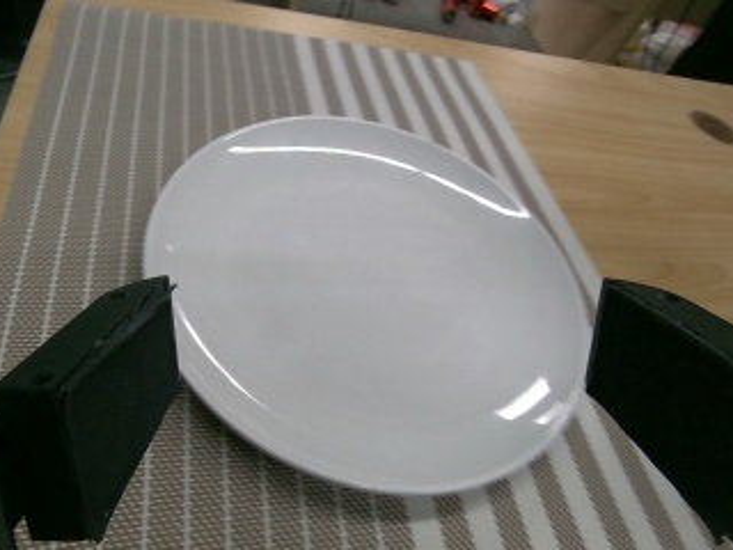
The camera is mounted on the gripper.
Please work out how wide the plate is.
A: 190 millimeters B: 90 millimeters
A
What's the range from the camera to the placemat?
A: 290 millimeters B: 161 millimeters
A
